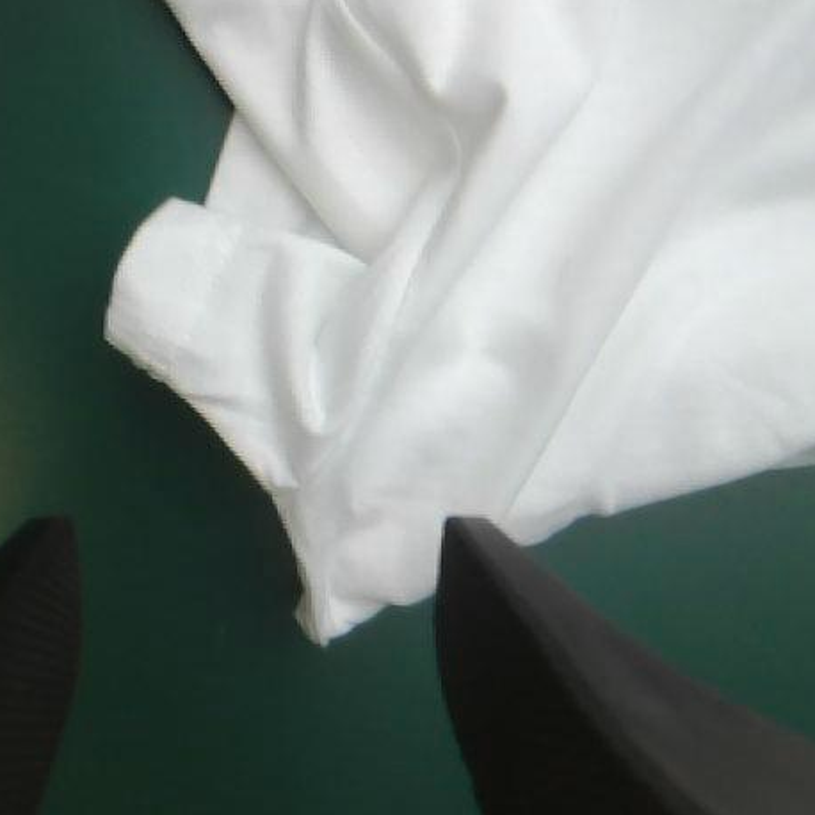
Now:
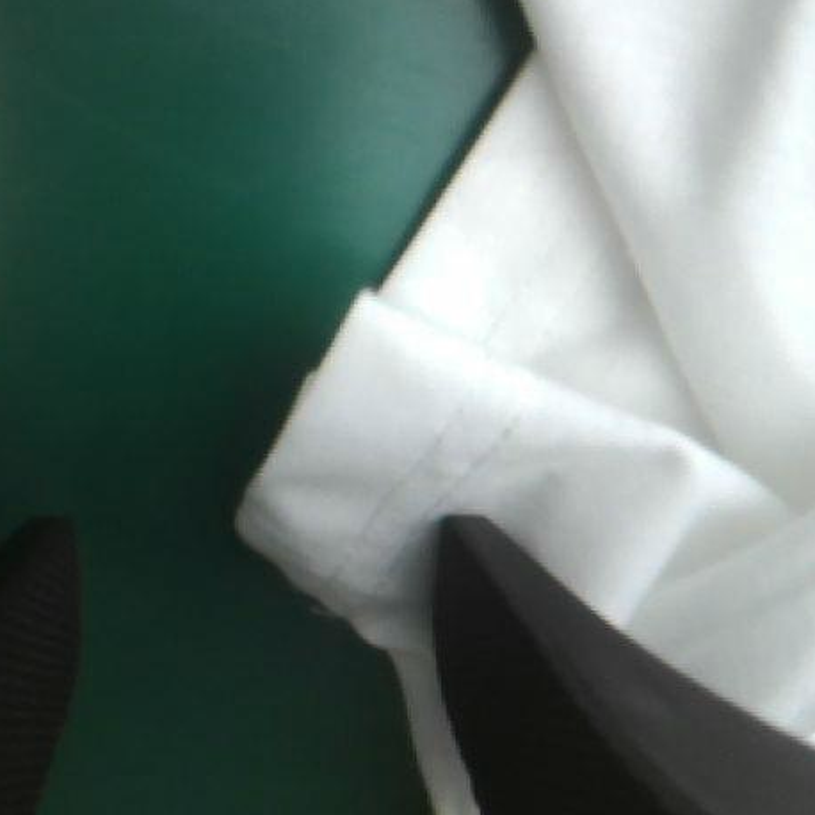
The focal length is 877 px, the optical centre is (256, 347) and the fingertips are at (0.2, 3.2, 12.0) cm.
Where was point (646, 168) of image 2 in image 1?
[275, 124]
